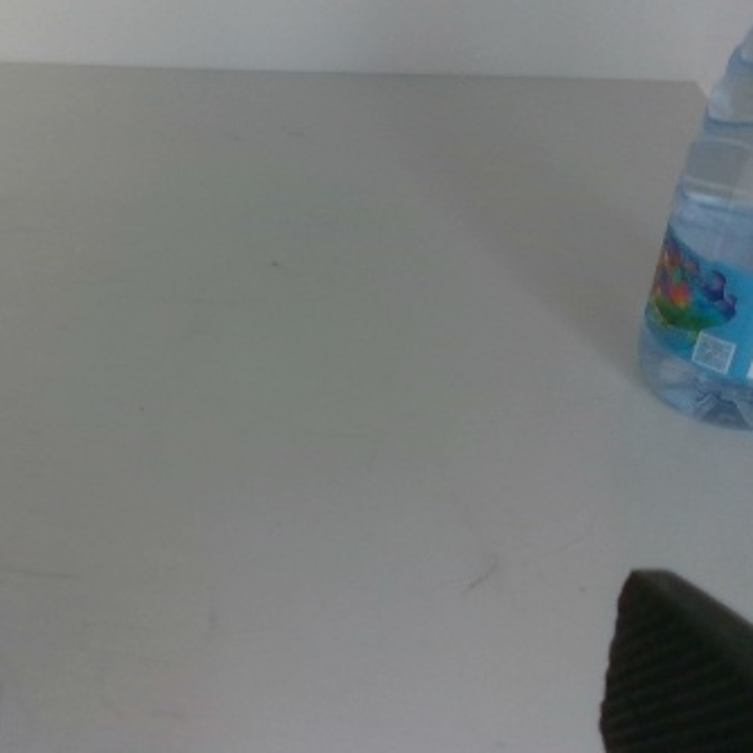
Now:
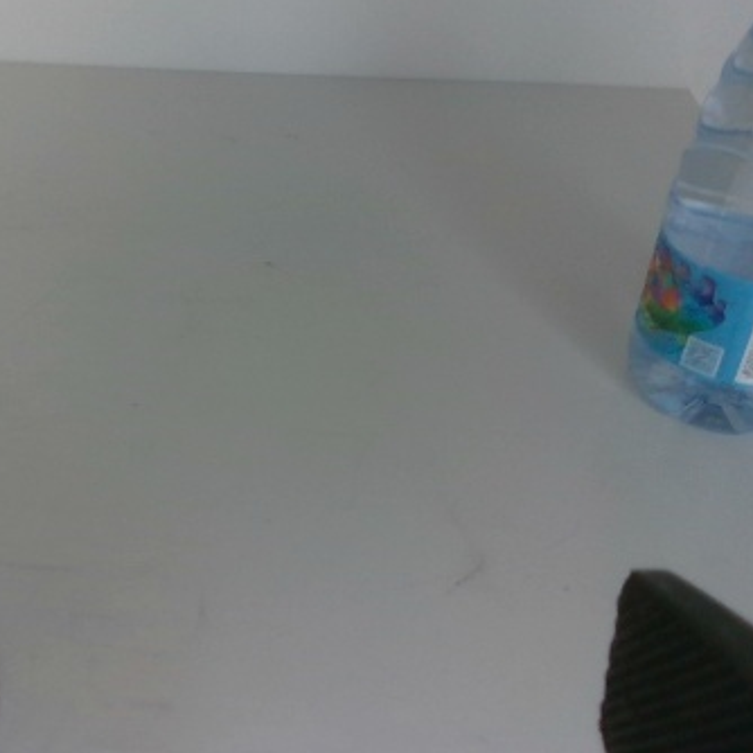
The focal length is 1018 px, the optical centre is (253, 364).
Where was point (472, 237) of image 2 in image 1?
[479, 236]
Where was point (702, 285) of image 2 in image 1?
[712, 280]
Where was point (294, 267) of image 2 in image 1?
[300, 268]
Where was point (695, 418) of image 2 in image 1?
[708, 414]
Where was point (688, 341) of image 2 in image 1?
[699, 337]
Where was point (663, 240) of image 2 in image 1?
[672, 234]
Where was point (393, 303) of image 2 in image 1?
[400, 303]
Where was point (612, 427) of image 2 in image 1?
[623, 425]
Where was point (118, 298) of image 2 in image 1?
[124, 303]
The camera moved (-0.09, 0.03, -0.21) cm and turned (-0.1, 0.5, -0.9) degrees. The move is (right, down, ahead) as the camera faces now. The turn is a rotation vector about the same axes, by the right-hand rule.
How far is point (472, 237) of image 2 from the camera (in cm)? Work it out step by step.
Match in image 1: (479, 236)
Lens distortion: small
Without the rotation = (479, 236) rotated by (0.1, -0.5, 0.9) degrees = (472, 238)
Shift in y = 238 − 237 = 1 px, too small to triangulate
Depth by eye ≈ 46.0 cm
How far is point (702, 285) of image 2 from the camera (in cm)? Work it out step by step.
Match in image 1: (712, 280)
Lens distortion: small
Without the rotation = (712, 280) rotated by (0.1, -0.5, 0.9) degrees = (703, 286)
Shift in x = 703 − 702 = 1 px, too small to triangulate
Depth by eye ≈ 31.6 cm
